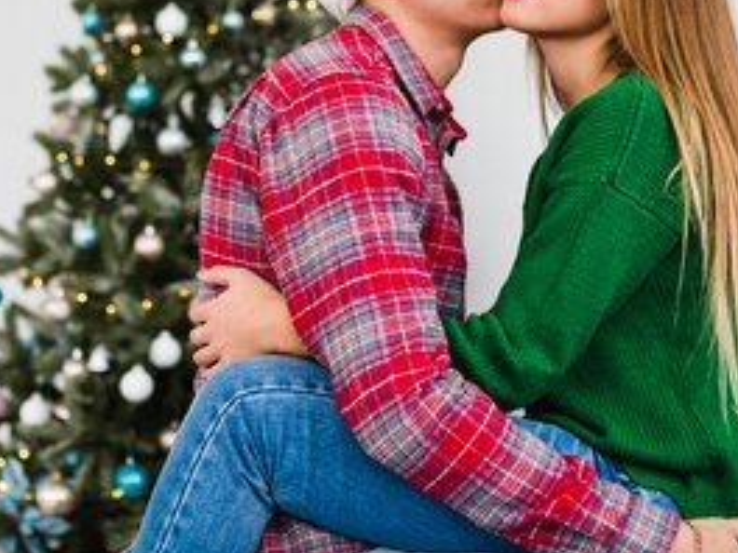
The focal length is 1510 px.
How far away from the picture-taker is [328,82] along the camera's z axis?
5.37 feet

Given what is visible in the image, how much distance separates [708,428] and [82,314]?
6.38 ft

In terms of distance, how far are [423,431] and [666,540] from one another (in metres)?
0.27

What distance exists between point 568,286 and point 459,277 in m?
0.34

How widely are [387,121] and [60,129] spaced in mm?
2025

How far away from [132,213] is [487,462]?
1.97 meters

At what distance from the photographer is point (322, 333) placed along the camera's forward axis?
1529 mm

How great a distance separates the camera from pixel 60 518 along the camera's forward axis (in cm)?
327

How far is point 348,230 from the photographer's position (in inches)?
60.2

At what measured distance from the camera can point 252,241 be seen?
1.78m

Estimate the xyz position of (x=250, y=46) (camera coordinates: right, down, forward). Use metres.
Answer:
(-0.27, -0.52, 3.39)

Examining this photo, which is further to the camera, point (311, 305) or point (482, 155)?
point (482, 155)

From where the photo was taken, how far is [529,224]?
169cm

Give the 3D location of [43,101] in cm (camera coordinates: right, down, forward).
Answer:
(-113, -60, 513)

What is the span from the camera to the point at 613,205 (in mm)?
1548

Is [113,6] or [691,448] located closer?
[691,448]

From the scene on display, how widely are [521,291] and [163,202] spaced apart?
1774mm

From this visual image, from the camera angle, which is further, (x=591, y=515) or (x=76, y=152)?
(x=76, y=152)

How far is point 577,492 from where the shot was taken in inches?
58.0

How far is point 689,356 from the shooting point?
1635 mm

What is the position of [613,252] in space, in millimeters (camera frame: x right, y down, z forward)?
(242, -24, 1532)
